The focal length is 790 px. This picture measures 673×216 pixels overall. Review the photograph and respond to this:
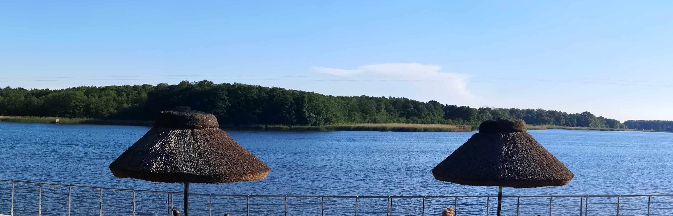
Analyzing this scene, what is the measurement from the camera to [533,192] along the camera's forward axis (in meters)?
39.0

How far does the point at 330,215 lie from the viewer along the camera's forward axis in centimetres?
2815

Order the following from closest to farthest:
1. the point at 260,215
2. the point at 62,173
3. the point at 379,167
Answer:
the point at 260,215, the point at 62,173, the point at 379,167

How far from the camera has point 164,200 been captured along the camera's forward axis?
3234cm

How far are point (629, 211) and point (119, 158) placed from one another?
24353 mm

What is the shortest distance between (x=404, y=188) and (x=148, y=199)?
15899 mm

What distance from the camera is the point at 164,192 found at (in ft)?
54.7

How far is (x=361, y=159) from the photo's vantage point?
69.7 m

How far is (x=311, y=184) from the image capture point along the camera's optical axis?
43889 millimetres

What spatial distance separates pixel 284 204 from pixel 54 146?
183 feet

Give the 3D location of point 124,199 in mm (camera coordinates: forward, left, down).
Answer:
(32185, 8019, 3494)

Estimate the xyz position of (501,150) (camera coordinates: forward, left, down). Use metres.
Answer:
(13.46, -2.88, 0.75)

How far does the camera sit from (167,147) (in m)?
13.4

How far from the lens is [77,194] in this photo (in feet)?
115

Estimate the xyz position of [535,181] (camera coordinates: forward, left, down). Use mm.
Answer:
(12946, -3347, 1234)

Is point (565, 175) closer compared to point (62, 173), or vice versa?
point (565, 175)

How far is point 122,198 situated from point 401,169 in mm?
30240

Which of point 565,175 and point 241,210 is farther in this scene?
point 241,210

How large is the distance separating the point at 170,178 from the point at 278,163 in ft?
158

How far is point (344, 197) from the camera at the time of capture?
56.4 ft

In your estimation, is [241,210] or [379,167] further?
[379,167]

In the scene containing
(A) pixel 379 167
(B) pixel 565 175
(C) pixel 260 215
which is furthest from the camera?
(A) pixel 379 167

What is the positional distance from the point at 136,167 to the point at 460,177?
5.22 meters
